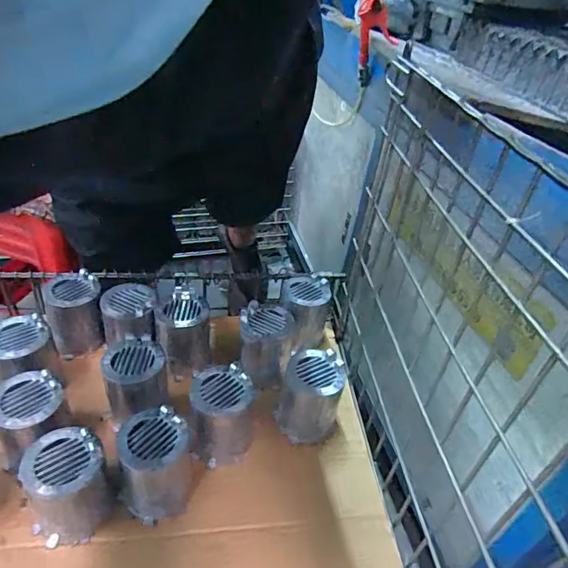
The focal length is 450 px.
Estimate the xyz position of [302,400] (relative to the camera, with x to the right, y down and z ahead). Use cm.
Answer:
(2.6, 16.5, 64.1)

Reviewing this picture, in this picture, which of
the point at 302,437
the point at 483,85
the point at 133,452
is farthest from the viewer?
the point at 483,85

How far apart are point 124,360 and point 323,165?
0.878 meters

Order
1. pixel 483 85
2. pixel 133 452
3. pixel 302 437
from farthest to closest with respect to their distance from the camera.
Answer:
pixel 483 85 → pixel 302 437 → pixel 133 452

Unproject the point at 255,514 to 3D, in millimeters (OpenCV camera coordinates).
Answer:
(-42, 340, 669)

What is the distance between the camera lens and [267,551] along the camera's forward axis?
0.560m

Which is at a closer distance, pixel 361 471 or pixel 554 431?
pixel 554 431

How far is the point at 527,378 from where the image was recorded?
23.48 inches

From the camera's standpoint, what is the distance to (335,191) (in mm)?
1216

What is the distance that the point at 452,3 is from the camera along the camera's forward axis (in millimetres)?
949

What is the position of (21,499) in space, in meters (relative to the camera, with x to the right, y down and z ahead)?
(-0.337, 0.276, 0.581)

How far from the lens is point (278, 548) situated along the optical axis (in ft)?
1.853

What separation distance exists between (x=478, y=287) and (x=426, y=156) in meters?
0.235

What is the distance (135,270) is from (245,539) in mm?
466

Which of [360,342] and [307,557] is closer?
[307,557]

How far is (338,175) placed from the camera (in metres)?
1.187

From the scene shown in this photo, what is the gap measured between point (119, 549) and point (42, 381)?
0.760 feet

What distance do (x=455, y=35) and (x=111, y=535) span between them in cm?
109.5

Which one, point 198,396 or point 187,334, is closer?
point 198,396

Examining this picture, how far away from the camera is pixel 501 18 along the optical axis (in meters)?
0.826

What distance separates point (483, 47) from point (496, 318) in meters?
0.547

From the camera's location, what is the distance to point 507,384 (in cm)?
61.9

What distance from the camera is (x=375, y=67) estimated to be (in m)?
0.926
